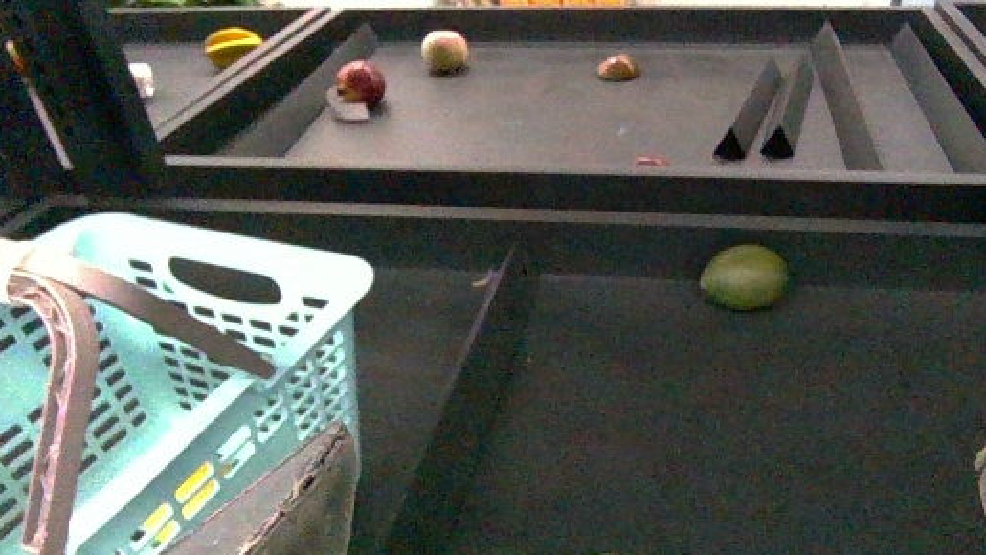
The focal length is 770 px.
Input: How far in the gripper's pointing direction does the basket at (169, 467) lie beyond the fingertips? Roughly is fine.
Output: Still 8 inches.
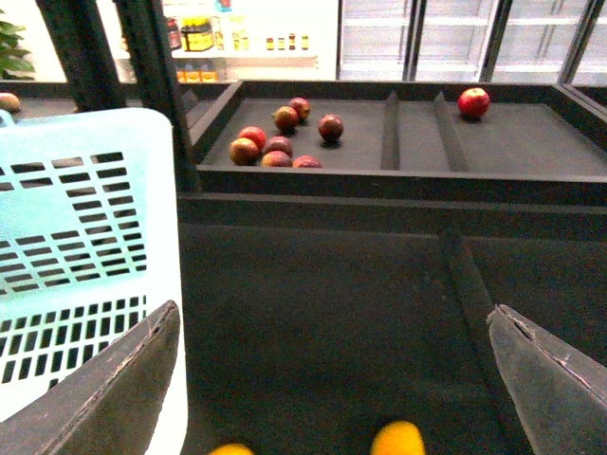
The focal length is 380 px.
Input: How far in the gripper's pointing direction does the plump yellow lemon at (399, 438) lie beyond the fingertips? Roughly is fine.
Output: Still 7 inches.
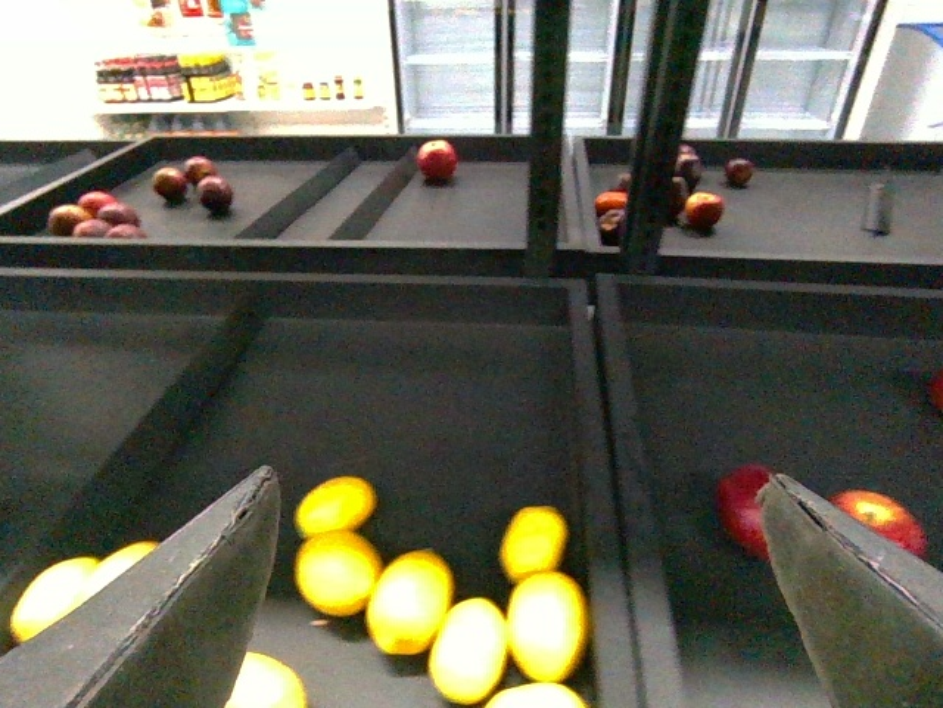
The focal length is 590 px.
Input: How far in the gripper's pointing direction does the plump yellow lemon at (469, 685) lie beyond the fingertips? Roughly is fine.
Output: Still 7 inches.
